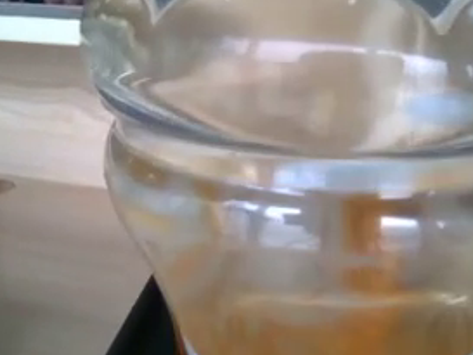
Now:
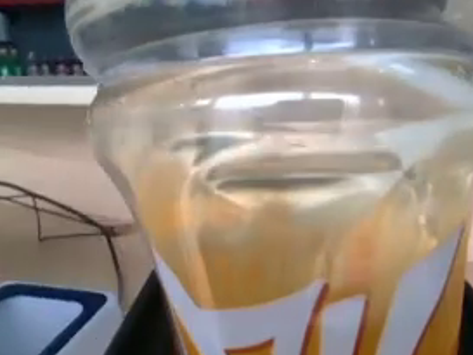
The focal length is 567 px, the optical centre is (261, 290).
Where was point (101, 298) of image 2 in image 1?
out of view
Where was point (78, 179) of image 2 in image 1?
out of view
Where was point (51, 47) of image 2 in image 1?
out of view
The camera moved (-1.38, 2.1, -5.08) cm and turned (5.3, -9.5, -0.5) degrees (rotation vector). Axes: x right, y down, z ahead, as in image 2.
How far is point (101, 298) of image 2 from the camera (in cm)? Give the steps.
In image 1: out of view, so can't triangulate
Depth ≈ 37.0 cm
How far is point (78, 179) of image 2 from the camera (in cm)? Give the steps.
In image 1: out of view, so can't triangulate
Depth ≈ 75.0 cm
